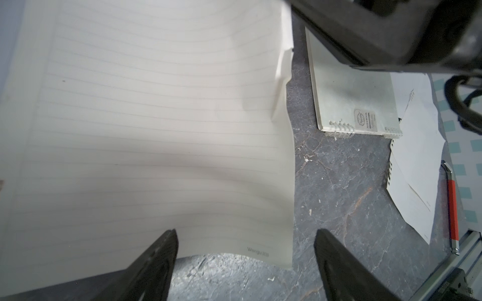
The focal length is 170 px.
(1) If the arm drove the camera straight at either of the lined page at x=146, y=135 or the notebook at x=355, y=108 at the same speed, which would leave more time to stop before impact?
A: the notebook
B: the lined page
Solution: A: the notebook
(2) Suppose the lens is sharp at the distance of the notebook at x=355, y=108. Is the lined page at x=146, y=135 blurry from being behind the focus or in front of the focus?
A: behind the focus
B: in front of the focus
Solution: B: in front of the focus
(3) Were the lined page at x=146, y=135 exchanged with an item placed at the very middle of the picture, in which direction, right or left, would the item be carried?
A: right
B: left
Solution: B: left
